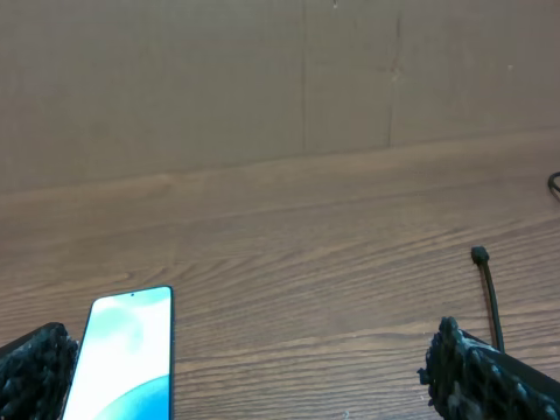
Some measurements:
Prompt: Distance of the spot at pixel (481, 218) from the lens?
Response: The camera is separated from the spot at pixel (481, 218) by 18.0 inches.

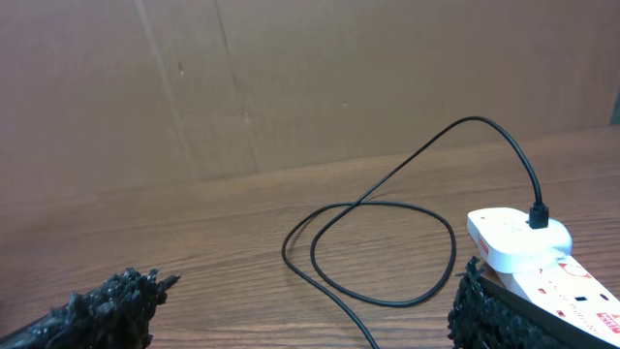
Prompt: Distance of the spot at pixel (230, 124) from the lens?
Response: The camera is separated from the spot at pixel (230, 124) by 24.8 inches.

